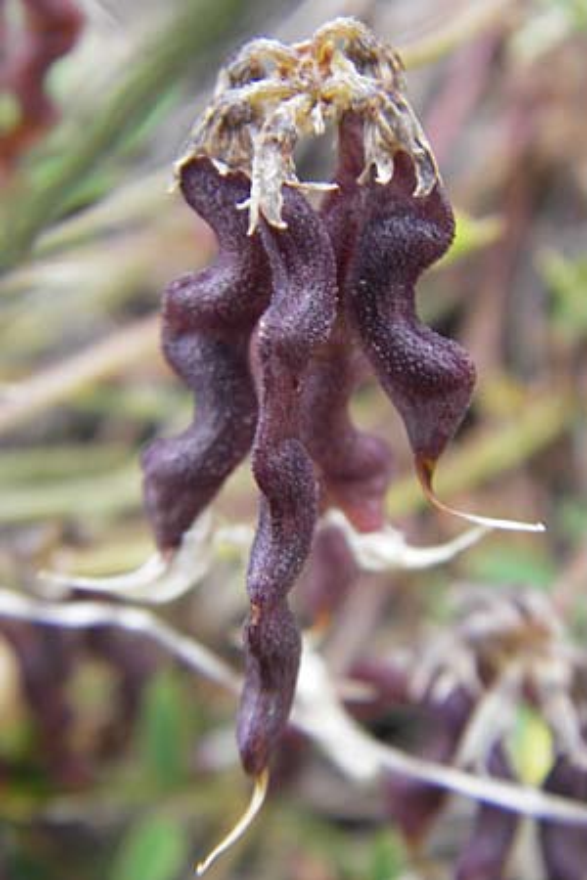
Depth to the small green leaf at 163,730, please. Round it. Around 13 centimetres.
